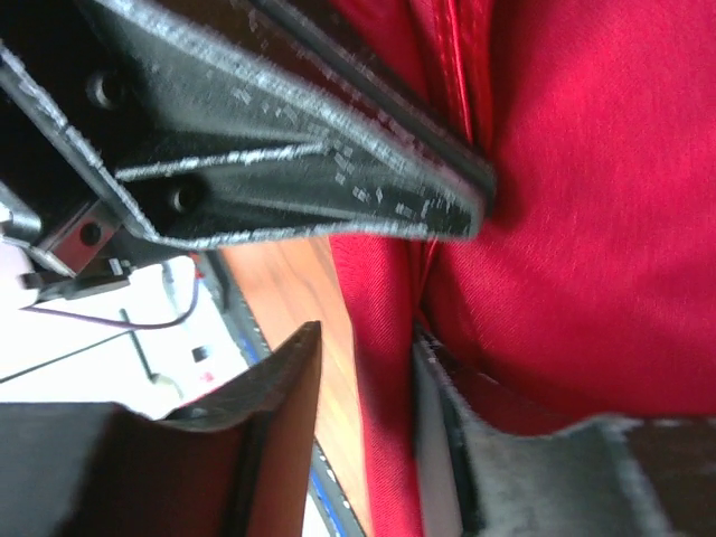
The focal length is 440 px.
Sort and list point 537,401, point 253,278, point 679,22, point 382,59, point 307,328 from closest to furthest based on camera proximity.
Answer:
point 679,22, point 382,59, point 537,401, point 307,328, point 253,278

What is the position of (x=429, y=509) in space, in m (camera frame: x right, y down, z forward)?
(0.014, 0.053, 0.100)

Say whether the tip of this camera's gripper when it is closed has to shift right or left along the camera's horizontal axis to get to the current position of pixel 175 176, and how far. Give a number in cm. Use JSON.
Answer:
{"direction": "left", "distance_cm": 4.6}

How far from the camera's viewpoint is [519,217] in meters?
0.096

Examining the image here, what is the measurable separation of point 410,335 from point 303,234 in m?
0.045

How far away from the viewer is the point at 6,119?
0.090 meters

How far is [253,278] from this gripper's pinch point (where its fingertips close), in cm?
19.8

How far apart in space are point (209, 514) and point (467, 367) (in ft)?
0.205

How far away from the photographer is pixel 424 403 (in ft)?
0.345

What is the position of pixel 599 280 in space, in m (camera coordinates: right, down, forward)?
(0.046, 0.001, 0.086)

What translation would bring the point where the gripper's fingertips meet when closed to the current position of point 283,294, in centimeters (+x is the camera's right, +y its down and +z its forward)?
(-5.1, -0.6, 12.7)

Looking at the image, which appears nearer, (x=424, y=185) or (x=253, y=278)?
(x=424, y=185)

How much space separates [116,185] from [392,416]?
0.093 meters

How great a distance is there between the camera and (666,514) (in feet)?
0.095

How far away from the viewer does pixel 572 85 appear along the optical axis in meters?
0.076

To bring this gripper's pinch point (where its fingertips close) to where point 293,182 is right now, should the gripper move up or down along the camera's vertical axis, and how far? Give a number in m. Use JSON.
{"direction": "up", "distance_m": 0.039}

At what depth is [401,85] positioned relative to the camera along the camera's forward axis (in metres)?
0.087

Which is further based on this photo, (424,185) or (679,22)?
(424,185)

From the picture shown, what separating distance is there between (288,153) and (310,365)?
0.191ft

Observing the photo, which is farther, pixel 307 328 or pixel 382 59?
pixel 307 328

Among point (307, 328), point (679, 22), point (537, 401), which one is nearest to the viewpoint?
point (679, 22)

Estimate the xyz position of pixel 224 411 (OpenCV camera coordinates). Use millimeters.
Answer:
(-24, 23, 74)

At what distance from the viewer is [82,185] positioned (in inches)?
4.09

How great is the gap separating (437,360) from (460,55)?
67 millimetres

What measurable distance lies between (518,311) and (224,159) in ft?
0.249

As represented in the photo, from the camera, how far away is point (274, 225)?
0.106 m

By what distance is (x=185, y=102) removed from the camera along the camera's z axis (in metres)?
0.090
